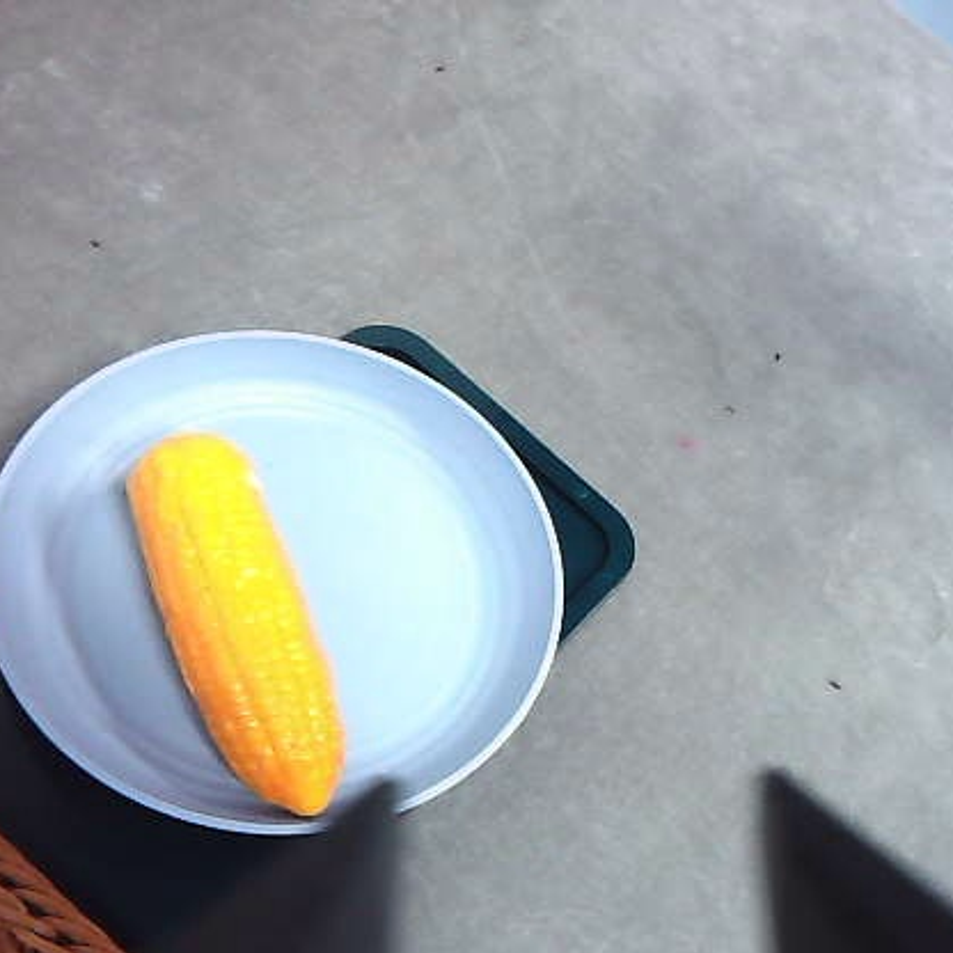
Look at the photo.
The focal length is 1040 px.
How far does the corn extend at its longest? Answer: Around 0.139 m
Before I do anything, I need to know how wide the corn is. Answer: Around 0.044 m
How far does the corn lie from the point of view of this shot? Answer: Around 0.344 m
